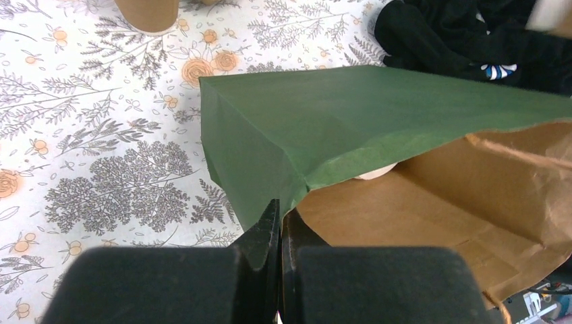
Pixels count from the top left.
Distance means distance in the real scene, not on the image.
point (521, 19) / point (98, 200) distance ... 24.3 inches
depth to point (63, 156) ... 12.5 inches
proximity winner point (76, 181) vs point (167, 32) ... Point (76, 181)
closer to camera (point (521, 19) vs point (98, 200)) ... Point (98, 200)
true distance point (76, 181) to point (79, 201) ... 0.9 inches
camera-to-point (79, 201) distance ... 12.4 inches
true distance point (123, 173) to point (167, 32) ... 7.4 inches
